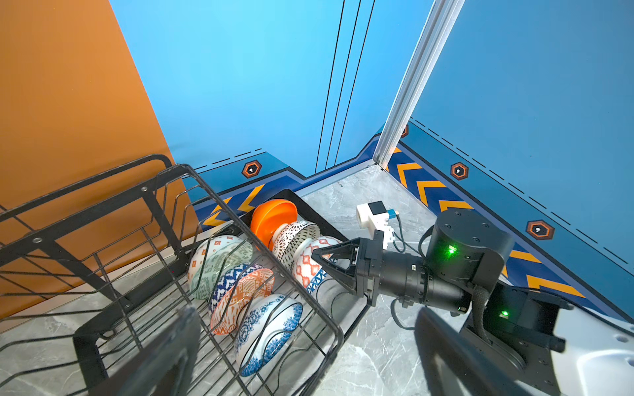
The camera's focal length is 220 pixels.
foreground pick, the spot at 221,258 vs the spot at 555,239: the spot at 221,258
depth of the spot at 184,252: 0.374 m
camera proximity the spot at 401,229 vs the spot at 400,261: the spot at 400,261
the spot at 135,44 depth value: 0.260 m
